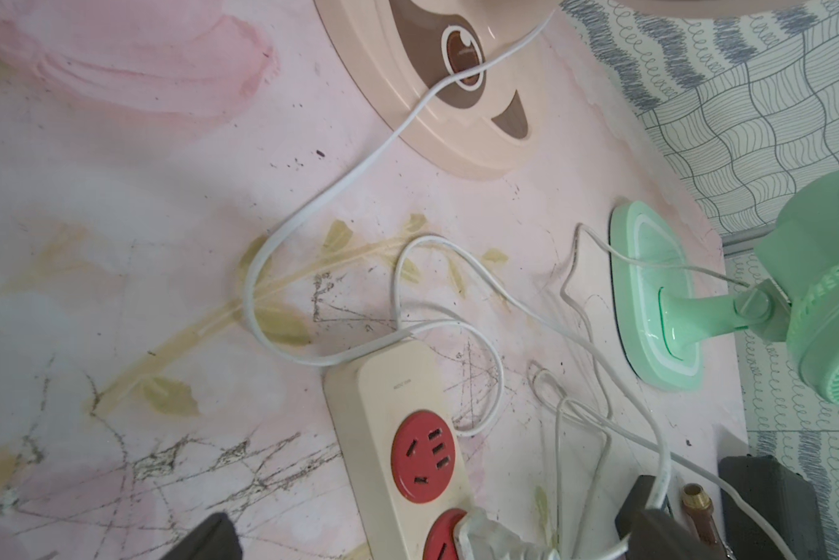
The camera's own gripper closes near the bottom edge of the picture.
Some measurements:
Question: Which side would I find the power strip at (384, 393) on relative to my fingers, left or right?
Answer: Left

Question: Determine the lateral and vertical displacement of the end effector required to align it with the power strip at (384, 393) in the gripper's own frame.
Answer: Left by 2.3cm and down by 2.8cm

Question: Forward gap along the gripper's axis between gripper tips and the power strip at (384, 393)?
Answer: 8.2cm

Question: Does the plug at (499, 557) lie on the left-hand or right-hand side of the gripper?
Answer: Right

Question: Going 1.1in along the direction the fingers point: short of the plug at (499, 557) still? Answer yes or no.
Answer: Yes

